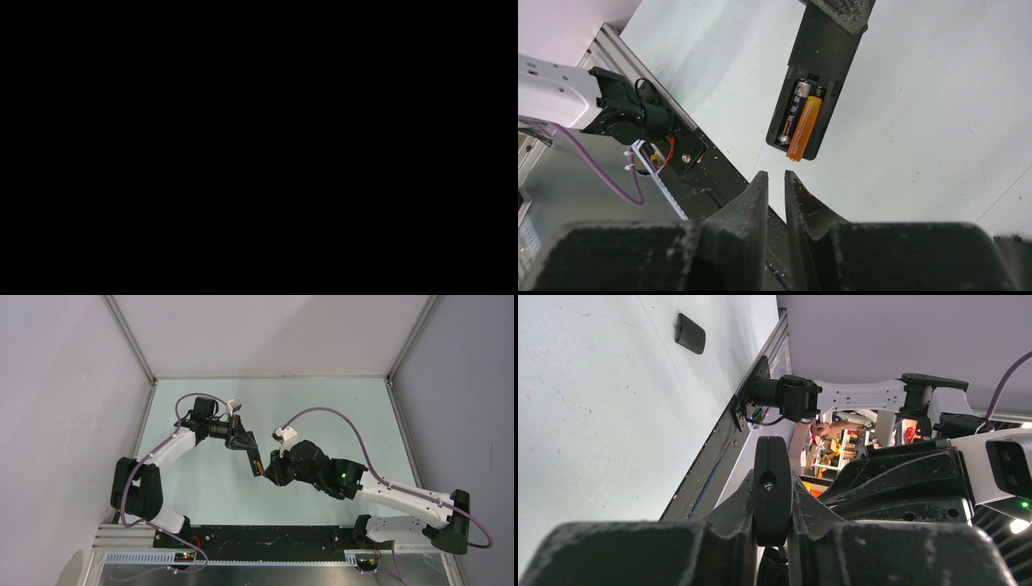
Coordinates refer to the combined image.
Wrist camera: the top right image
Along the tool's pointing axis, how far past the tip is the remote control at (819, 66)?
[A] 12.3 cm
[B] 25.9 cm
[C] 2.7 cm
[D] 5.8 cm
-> D
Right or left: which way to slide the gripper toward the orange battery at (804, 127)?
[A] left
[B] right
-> B
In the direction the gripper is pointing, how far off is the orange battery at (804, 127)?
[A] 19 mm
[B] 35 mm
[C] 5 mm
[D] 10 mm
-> B
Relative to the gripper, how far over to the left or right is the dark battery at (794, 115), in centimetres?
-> Right by 1.2 cm
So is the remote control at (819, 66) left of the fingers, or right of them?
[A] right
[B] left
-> A
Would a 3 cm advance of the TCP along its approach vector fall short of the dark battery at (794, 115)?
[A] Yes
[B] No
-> A
